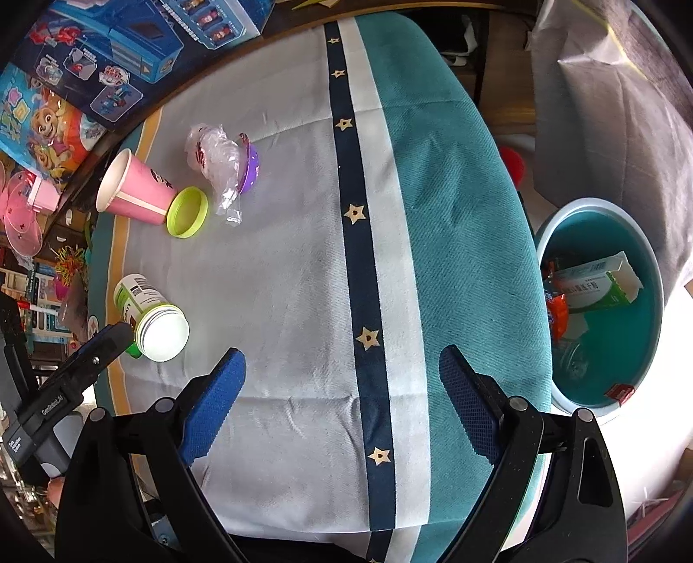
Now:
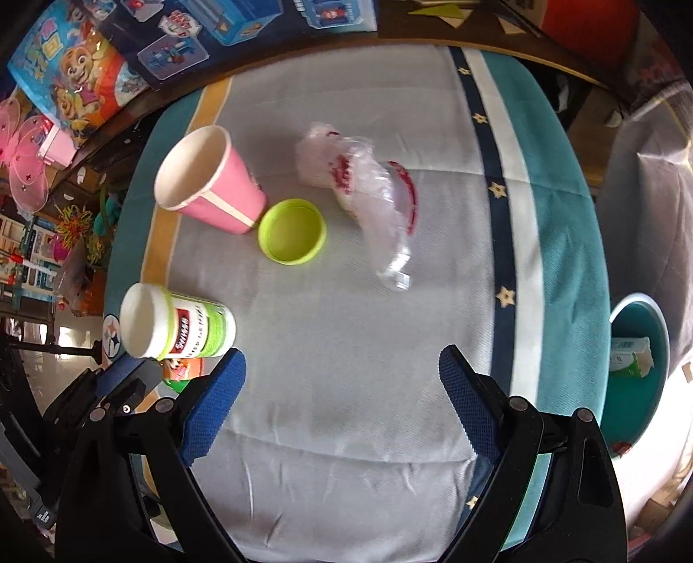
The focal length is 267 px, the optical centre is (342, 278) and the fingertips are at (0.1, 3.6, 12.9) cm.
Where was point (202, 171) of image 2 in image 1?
[118, 180]
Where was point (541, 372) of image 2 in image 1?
[420, 287]
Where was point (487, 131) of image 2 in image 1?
[344, 80]
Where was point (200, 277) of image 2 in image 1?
[140, 266]
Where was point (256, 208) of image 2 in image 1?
[167, 200]
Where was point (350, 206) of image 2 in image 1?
[207, 176]
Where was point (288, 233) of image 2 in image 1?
[187, 214]
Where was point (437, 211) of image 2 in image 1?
[288, 160]
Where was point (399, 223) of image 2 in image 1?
[232, 175]
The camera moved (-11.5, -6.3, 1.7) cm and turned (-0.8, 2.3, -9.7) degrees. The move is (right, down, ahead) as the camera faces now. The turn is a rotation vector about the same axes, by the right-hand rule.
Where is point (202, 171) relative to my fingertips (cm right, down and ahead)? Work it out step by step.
Same point in image 1: (118, 180)
Lens distortion: too large to triangulate
Estimated depth ≈ 19.0 cm
Right of the camera ≈ -11.8 cm
Down from the camera ≈ -9.1 cm
From the fingertips = (right, down, depth) − fingertips = (-11.8, -9.1, 19.0) − (0.1, 3.6, 12.9) = (-11.9, -12.7, 6.1) cm
If I closed now, would that point be between the fingertips? no
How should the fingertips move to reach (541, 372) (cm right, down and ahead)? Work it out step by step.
Same point in image 1: (420, 287)
Lens distortion: too large to triangulate
Estimated depth ≈ 15.8 cm
Right of the camera ≈ 15.7 cm
Down from the camera ≈ 7.4 cm
From the fingertips = (right, down, depth) − fingertips = (15.7, 7.4, 15.8) − (0.1, 3.6, 12.9) = (15.6, 3.8, 2.9) cm
If I closed now, would that point be between the fingertips? no
